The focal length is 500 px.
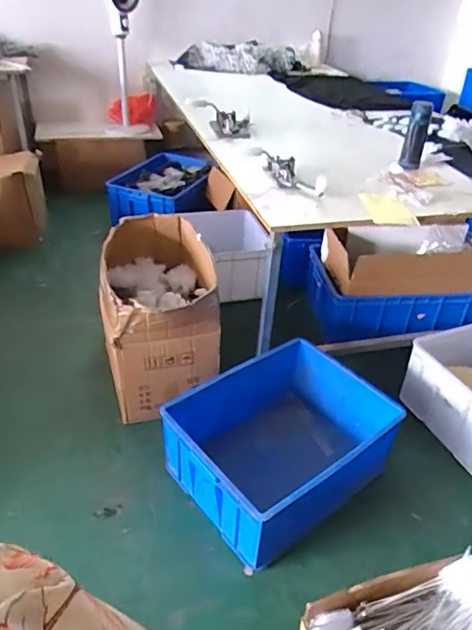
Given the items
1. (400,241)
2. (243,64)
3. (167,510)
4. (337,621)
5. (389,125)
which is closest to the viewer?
(337,621)

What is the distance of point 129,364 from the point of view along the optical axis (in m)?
1.429

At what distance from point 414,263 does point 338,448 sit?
695mm

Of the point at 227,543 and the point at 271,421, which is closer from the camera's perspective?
the point at 227,543

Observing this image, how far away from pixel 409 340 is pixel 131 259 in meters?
0.993

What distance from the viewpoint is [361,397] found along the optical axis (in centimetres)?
148.4

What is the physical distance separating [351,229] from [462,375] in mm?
635

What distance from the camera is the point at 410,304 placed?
1.821 m

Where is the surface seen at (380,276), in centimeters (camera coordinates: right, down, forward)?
(50.9, -13.6, 174.8)

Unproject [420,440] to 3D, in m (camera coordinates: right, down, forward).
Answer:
(0.592, 0.402, 1.601)

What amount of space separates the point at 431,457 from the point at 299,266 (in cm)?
90.9

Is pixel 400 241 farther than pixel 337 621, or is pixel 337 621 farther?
pixel 400 241

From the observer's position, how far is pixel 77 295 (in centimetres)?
187.7

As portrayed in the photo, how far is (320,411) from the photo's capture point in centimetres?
156.2

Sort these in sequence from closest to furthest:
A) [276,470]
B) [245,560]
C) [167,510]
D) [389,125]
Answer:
1. [245,560]
2. [167,510]
3. [276,470]
4. [389,125]

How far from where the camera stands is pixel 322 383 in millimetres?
1567

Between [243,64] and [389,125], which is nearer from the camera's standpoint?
[389,125]

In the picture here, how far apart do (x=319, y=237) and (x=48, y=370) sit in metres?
1.196

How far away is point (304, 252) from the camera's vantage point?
6.771 ft

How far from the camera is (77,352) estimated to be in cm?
182.8

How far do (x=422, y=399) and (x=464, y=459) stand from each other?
0.767ft

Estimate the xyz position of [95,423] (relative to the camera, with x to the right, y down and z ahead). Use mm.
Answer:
(-492, 381, 1741)

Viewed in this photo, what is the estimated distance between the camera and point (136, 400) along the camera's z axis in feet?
4.903
